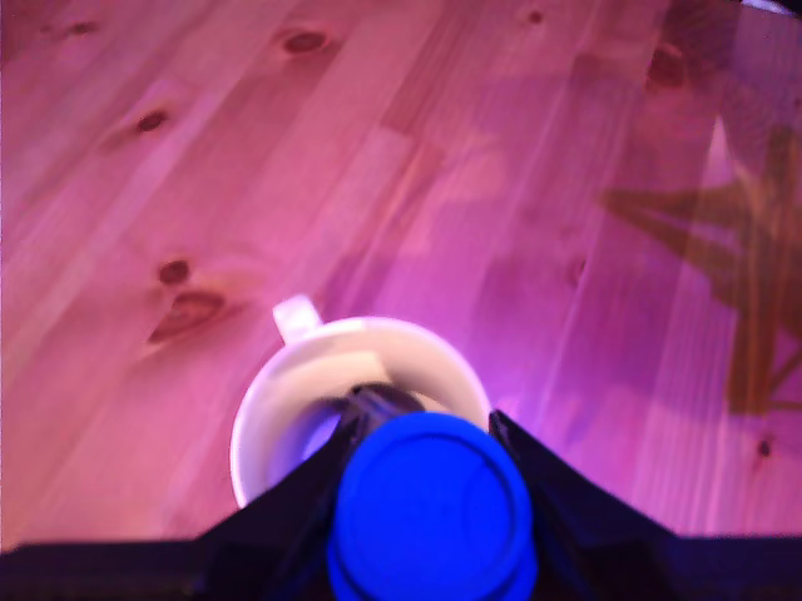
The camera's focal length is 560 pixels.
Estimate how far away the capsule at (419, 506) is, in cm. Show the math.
Actual size ≈ 2.9 cm
Opposite edges: (335, 506), (530, 506)
Size in the image = 530 - 335 = 195 px
Depth = focal length · actual size / size in the image = 560 · 2.9 / 195 = 8.3 cm
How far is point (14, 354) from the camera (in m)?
0.27
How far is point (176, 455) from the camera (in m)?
0.25
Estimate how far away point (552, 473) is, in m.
0.10
